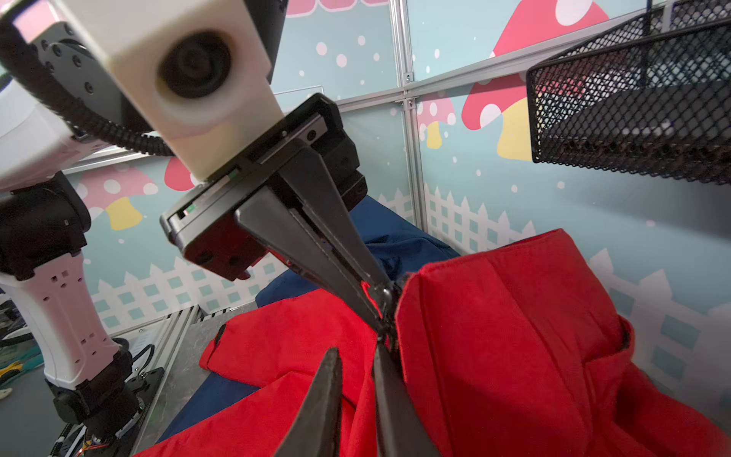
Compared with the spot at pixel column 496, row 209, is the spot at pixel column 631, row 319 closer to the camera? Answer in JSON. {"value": true}
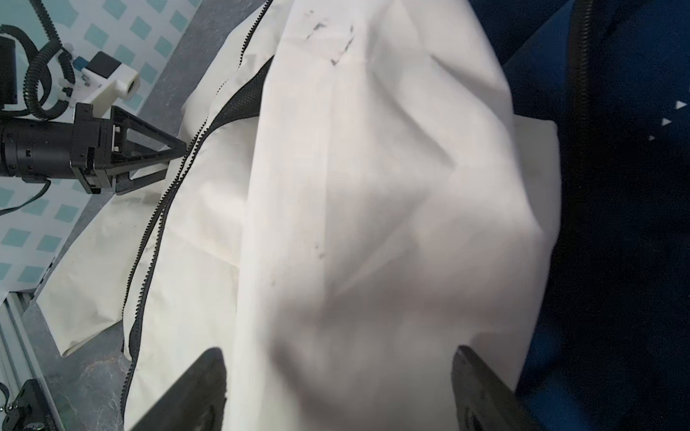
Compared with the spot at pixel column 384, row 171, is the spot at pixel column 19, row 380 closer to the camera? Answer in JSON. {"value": false}
